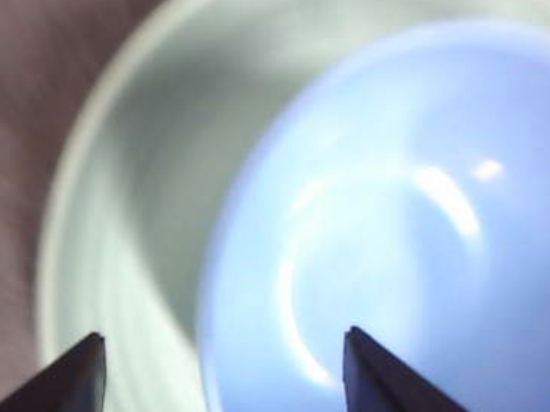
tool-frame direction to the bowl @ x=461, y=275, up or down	down
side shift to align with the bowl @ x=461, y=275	3.0 inches to the right
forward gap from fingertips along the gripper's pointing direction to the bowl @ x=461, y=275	3.9 inches
